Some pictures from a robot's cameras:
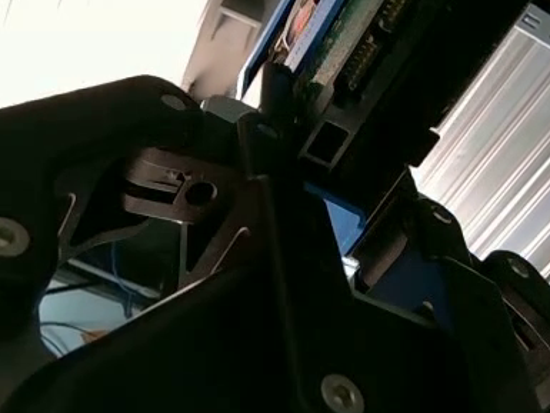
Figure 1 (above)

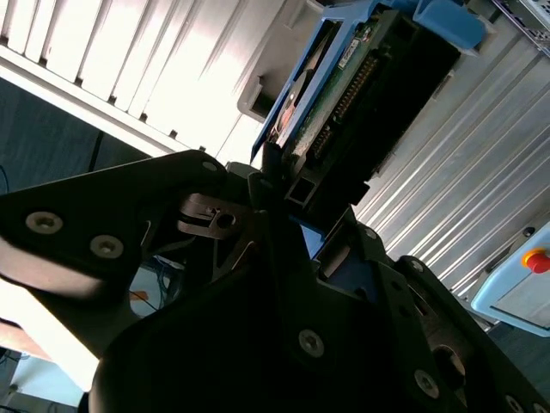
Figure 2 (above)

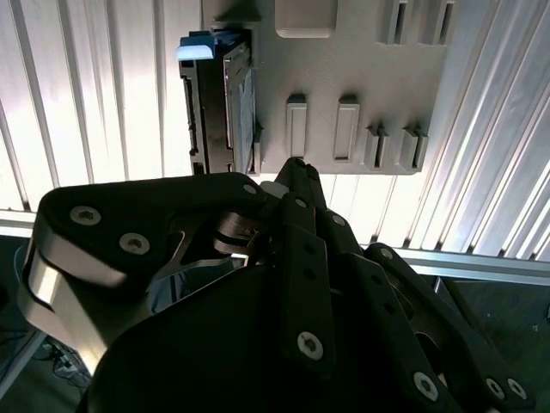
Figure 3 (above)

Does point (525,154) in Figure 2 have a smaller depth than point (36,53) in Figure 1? Yes.
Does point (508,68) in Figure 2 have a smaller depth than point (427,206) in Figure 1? No.
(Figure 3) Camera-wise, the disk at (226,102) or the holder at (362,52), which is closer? disk
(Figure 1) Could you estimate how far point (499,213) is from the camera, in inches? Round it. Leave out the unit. 24
